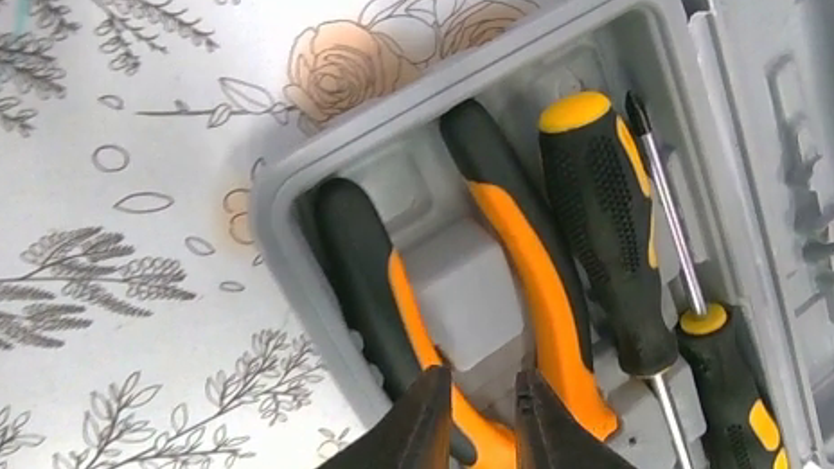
Q1. Do we move right or left to line up with the floral cloth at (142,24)?
A1. left

Q2. Determine the axial distance between the fingertips and the floral cloth. Give it in centimetres. Just the number.
A2. 5.5

Q3. From the wrist camera view, how far is the screwdriver at (597,187) from the fingertips? Give it in centimetres. Just the number.
A3. 5.7

